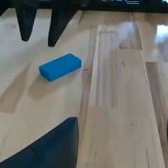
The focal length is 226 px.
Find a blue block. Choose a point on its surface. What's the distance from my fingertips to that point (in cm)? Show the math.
Where the fingertips would meet: at (126, 126), depth ≈ 10.9 cm
Blue block: at (60, 67), depth ≈ 34.4 cm
Ahead = object depth - fingertip depth = 34.4 - 10.9 = 23.5 cm
Right of the fingertips ≈ -7.8 cm
Down from the fingertips ≈ -5.0 cm
Straight-line distance = sqrt(ahead^2 + right^2 + down^2) = sqrt(23.5^2 + (-7.8)^2 + (-5.0)^2) = 25.3 cm
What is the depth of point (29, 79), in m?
0.34
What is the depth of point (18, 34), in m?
0.45
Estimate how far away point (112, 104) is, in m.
0.30
